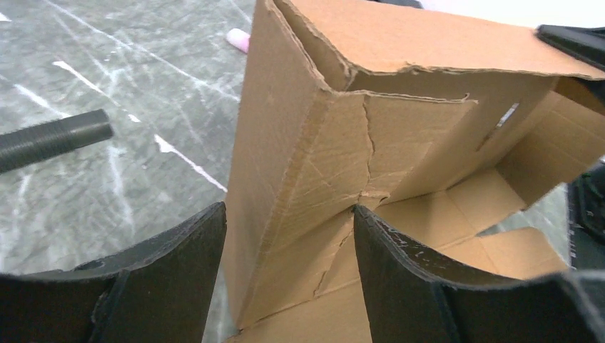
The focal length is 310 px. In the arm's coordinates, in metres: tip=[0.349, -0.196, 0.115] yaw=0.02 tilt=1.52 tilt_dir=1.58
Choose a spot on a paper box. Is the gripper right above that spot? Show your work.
Paper box: pixel (408, 119)
Going straight down, the gripper lands at: (289, 209)
Gap right in the image ~ 0.022 m
Gap up in the image ~ 0.003 m
Image right, in the arm's axes = (cos(yaw), sin(yaw)) = (cos(0.02), sin(0.02)) = (1.000, 0.020)
Image up, in the arm's axes = (-sin(yaw), cos(yaw)) = (-0.020, 1.000)
Move = gap right * image right + gap up * image up = 0.022 * (1.000, 0.020) + 0.003 * (-0.020, 1.000) = (0.022, 0.003) m
Goal = tip + move = (0.349, -0.196) + (0.022, 0.003) = (0.371, -0.193) m
Distance to move = sqrt(0.022**2 + 0.003**2) = 0.022 m
Lined up (within 0.02 m)? 0.022 >= 0.02, so no
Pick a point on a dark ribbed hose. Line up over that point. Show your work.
Dark ribbed hose: pixel (41, 142)
Going straight down, the gripper lands at: (289, 209)
Gap right in the image ~ -0.159 m
Gap up in the image ~ 0.065 m
Image right, in the arm's axes = (cos(yaw), sin(yaw)) = (cos(0.02), sin(0.02)) = (1.000, 0.020)
Image up, in the arm's axes = (-sin(yaw), cos(yaw)) = (-0.020, 1.000)
Move = gap right * image right + gap up * image up = -0.159 * (1.000, 0.020) + 0.065 * (-0.020, 1.000) = (-0.160, 0.062) m
Goal = tip + move = (0.349, -0.196) + (-0.160, 0.062) = (0.189, -0.134) m
Distance to move = sqrt((-0.160)**2 + 0.062**2) = 0.172 m
Already lined up (within 0.02 m)? 0.172 >= 0.02, so no
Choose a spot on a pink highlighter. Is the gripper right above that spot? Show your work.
Pink highlighter: pixel (238, 38)
Going straight down, the gripper lands at: (289, 209)
Gap right in the image ~ -0.048 m
Gap up in the image ~ 0.264 m
Image right, in the arm's axes = (cos(yaw), sin(yaw)) = (cos(0.02), sin(0.02)) = (1.000, 0.020)
Image up, in the arm's axes = (-sin(yaw), cos(yaw)) = (-0.020, 1.000)
Move = gap right * image right + gap up * image up = -0.048 * (1.000, 0.020) + 0.264 * (-0.020, 1.000) = (-0.053, 0.263) m
Goal = tip + move = (0.349, -0.196) + (-0.053, 0.263) = (0.296, 0.067) m
Distance to move = sqrt((-0.053)**2 + 0.263**2) = 0.268 m
Lined up (within 0.02 m)? 0.268 >= 0.02, so no
